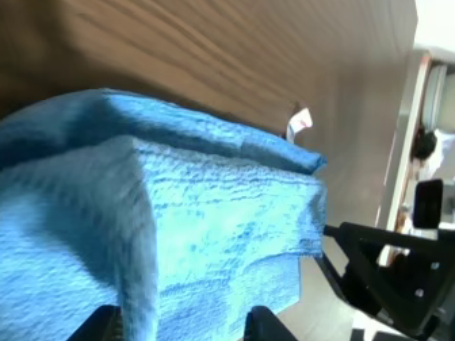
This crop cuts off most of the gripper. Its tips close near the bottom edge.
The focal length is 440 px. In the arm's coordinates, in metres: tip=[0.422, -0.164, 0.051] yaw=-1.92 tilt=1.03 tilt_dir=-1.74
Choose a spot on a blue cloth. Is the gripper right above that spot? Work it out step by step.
Blue cloth: pixel (129, 203)
Spot straight below the gripper: (20, 264)
Error right in the image ≈ 0.018 m
Error up in the image ≈ 0.017 m
Image right, in the arm's axes = (cos(yaw), sin(yaw)) = (cos(-1.92), sin(-1.92)) = (-0.342, -0.940)
Image up, in the arm's axes = (-sin(yaw), cos(yaw)) = (0.940, -0.342)
Move = error right · image right + error up · image up = 0.018 · (-0.342, -0.940) + 0.017 · (0.940, -0.342) = (0.010, -0.023) m
Goal = tip + move = (0.422, -0.164) + (0.010, -0.023) = (0.432, -0.187) m
Distance to move = √(0.010² + (-0.023)²) = 0.025 m
Lined up (within 0.02 m)? 0.025 ≥ 0.02, so no
